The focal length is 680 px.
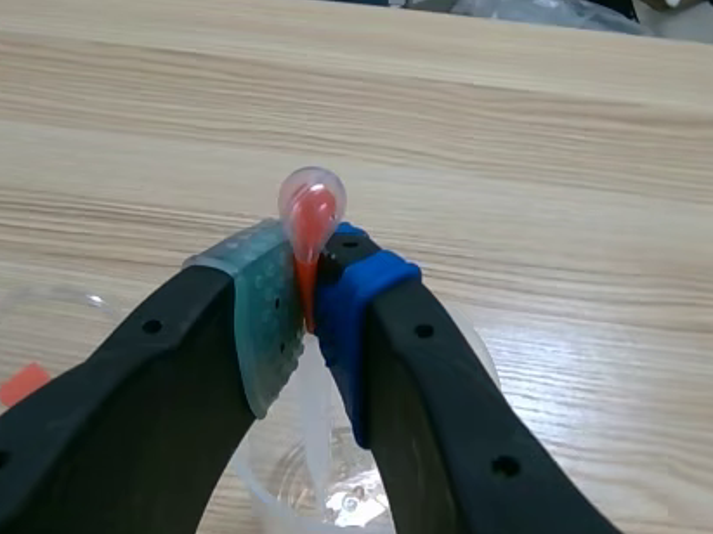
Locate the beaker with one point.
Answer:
[327,491]

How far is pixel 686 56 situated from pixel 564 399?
0.903 feet

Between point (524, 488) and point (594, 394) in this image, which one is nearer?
point (524, 488)

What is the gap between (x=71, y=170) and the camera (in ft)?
1.155

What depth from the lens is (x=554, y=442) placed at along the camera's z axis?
0.273 meters

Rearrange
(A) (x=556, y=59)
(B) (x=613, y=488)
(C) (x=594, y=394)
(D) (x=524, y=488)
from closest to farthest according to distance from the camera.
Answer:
(D) (x=524, y=488)
(B) (x=613, y=488)
(C) (x=594, y=394)
(A) (x=556, y=59)

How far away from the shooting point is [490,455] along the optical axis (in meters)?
0.067

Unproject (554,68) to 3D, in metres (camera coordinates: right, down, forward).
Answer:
(0.124, -0.125, 0.417)

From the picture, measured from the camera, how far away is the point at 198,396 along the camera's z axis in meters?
0.093

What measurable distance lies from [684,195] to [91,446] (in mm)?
357

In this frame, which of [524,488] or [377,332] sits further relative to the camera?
[377,332]

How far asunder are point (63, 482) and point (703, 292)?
1.053 feet

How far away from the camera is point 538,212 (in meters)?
0.347

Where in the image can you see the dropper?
(309, 217)

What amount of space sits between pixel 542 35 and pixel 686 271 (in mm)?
194

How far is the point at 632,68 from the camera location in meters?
0.422

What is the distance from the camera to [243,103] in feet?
1.272

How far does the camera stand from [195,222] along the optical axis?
335 millimetres

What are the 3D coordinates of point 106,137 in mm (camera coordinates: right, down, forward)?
(-135, -70, 367)
